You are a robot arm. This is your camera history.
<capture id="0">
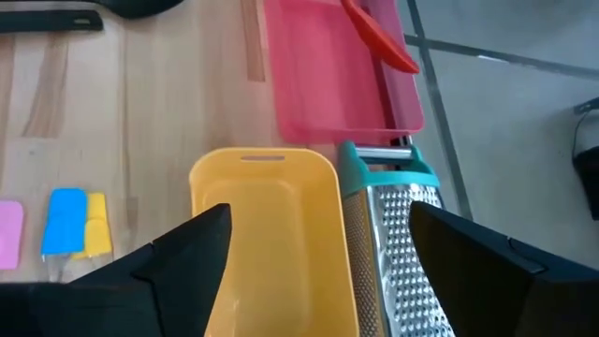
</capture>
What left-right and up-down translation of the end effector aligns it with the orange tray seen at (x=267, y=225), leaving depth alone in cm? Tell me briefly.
The offset is 4.7 cm to the left and 13.0 cm down.
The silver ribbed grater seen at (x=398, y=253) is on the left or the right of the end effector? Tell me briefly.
Right.
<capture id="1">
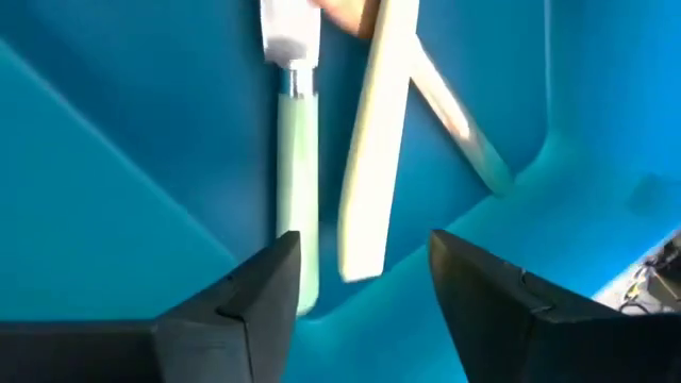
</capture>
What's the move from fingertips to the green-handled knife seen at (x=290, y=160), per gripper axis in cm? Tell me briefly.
The fingertips need to go 2.8 cm to the left, 2.3 cm up and 2.1 cm forward.
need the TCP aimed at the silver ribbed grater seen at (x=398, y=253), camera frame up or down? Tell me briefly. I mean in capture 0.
Go down to aim at the silver ribbed grater seen at (x=398, y=253).
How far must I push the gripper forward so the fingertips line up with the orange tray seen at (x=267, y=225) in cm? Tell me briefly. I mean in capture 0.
Close to 20.9 cm.
